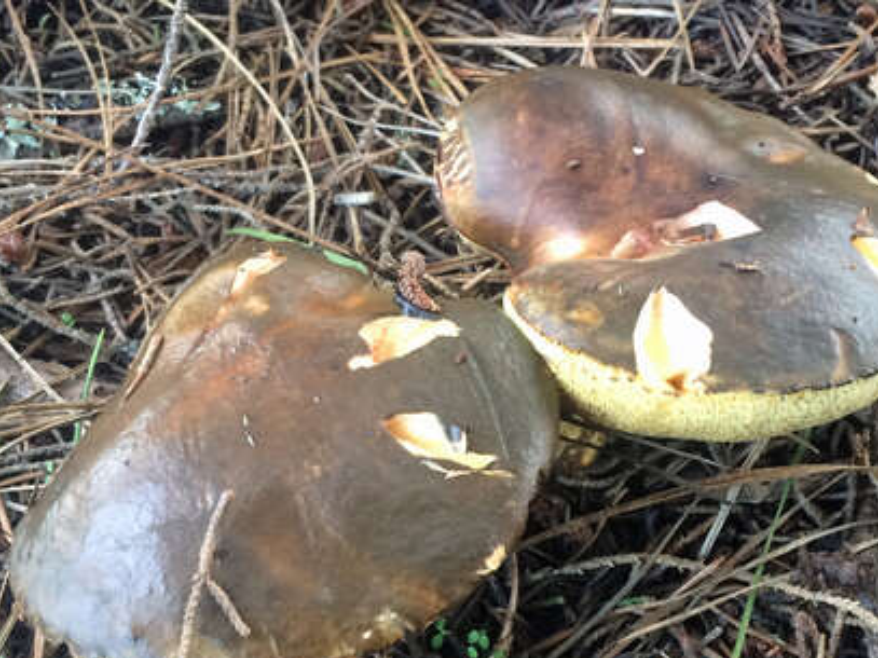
Q1. What's the olive-brown bolete cap at (287, 477)'s width in centimeters? Tell me briefly.
A1. The real-world width of the olive-brown bolete cap at (287, 477) is close to 11 cm.

